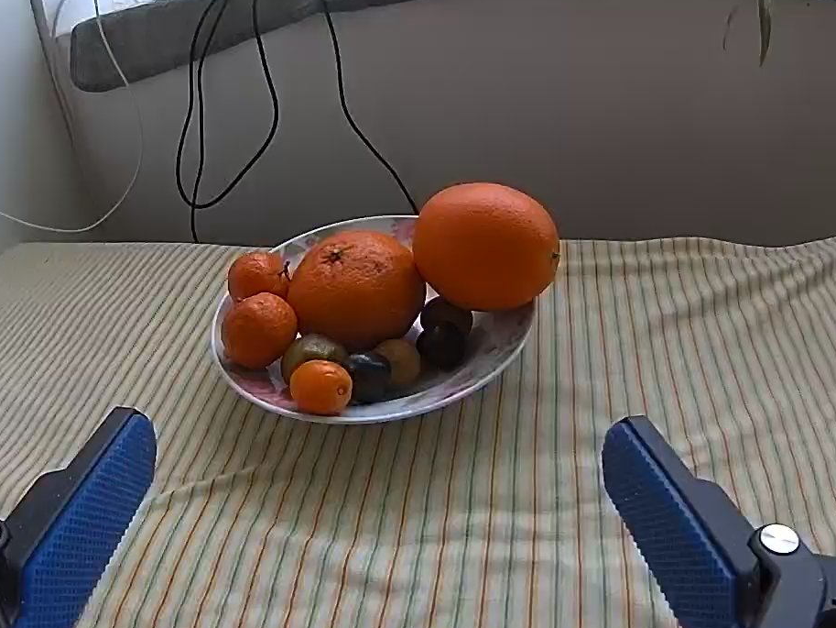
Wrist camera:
If the tiny orange fruit at (261, 327) tows the dark fruit at (439, 344) behind it, which way is the pair heading in the image, left or right?
a: right b: left

b

To close the gap between the dark fruit at (439, 344) and the tiny orange fruit at (261, 327) by moving only the tiny orange fruit at (261, 327), which way should the arm slide it in the image, right or left?
a: left b: right

b

